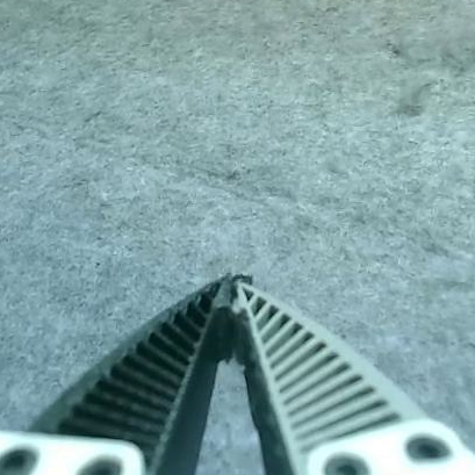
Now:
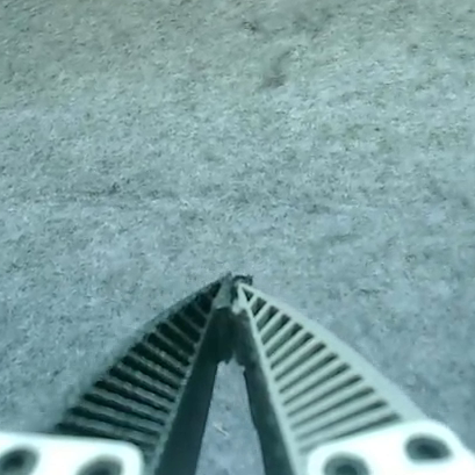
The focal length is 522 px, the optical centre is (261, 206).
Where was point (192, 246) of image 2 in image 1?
[302, 252]
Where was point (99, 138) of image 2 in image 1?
[226, 122]
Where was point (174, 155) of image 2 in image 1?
[298, 157]
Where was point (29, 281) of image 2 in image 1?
[137, 243]
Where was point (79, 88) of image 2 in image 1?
[214, 69]
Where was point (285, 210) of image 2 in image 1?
[401, 241]
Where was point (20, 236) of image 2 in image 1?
[135, 196]
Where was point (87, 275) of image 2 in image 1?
[194, 252]
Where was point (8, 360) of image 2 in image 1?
[104, 313]
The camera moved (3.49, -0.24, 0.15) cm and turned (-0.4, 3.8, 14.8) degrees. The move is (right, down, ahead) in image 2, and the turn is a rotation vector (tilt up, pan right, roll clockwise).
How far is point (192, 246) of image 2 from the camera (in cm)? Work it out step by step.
Same point in image 1: (302, 252)
Lens distortion: small
Corrected for the turn = (302, 252) rotated by (0.4, -3.8, -14.8) degrees = (278, 241)
Shift in x = 278 - 192 = 86 px
Pixels from centre = 278 - 261 = 17 px
Depth = (focal length × move right - pixels from centre × move ahead) / shift = (522 × 3.49 - 17 × 0.15) / 86 = (1821.78 - 2.55) / 86 = 1819.23 / 86 = 21.2 cm
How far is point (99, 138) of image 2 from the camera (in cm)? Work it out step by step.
Same point in image 1: (226, 122)
Lens distortion: small
Corrected for the turn = (226, 122) rotated by (0.4, -3.8, -14.8) degrees = (170, 134)
Shift in x = 170 - 99 = 71 px
Pixels from centre = 170 - 261 = -91 px
Depth = (focal length × move right - pixels from centre × move ahead) / shift = (522 × 3.49 - (-91) × 0.15) / 71 = (1821.78 - (-13.65)) / 71 = 1835.43 / 71 = 25.9 cm
